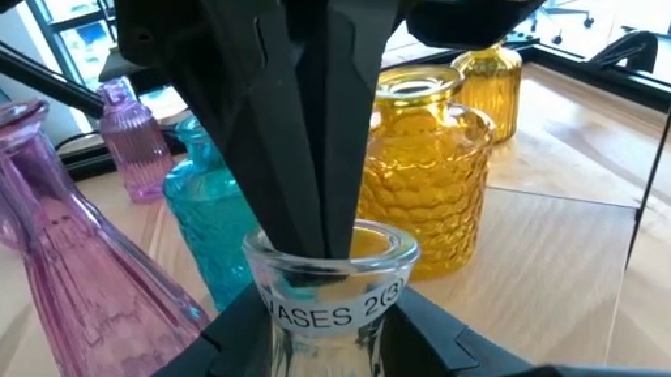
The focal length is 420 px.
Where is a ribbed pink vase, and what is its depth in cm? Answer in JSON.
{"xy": [129, 127], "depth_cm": 44.5}
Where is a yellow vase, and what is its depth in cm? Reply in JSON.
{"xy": [488, 67], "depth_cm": 37.9}
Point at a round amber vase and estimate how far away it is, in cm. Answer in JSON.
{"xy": [424, 172], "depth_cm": 19.0}
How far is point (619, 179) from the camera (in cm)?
32.7
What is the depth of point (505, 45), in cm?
57.6
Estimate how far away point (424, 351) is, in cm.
6.8
